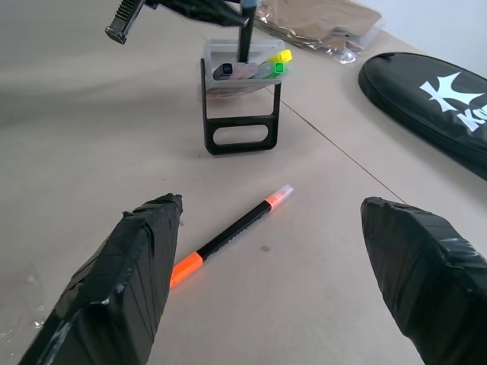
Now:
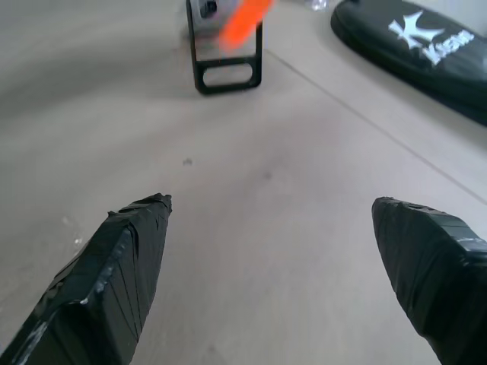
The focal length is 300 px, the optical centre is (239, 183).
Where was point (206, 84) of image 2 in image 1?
[216, 143]
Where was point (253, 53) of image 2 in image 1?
[270, 114]
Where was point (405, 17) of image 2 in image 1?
[440, 79]
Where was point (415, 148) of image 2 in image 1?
hidden
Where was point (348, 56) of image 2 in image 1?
[375, 116]
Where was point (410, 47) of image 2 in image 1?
[443, 111]
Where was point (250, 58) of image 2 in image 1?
[266, 118]
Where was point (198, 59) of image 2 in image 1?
[209, 117]
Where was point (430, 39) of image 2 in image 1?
[467, 104]
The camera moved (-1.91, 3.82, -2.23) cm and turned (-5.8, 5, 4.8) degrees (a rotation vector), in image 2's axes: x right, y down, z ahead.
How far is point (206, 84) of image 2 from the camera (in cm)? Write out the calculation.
Same point in image 1: (216, 143)
Lens distortion: small
With the camera's turn undone = (216, 143) rotated by (5.8, -5, -4.8) degrees = (184, 114)
Shift in y = 114 - 84 = 30 px
Pixels from centre = 114 - 183 = -69 px
Depth = (focal length × move down - pixels from centre × move ahead) / shift = (300 × 3.82 - (-69) × (-2.23)) / 30 = (1146 - 153.87) / 30 = 992.13 / 30 = 33.1 cm
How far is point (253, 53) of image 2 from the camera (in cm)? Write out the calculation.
Same point in image 1: (270, 114)
Lens distortion: small
With the camera's turn undone = (270, 114) rotated by (5.8, -5, -4.8) degrees = (237, 80)
Shift in y = 80 - 53 = 27 px
Pixels from centre = 80 - 183 = -103 px
Depth = (focal length × move down - pixels from centre × move ahead) / shift = (300 × 3.82 - (-103) × (-2.23)) / 27 = (1146 - 229.69) / 27 = 916.31 / 27 = 33.9 cm
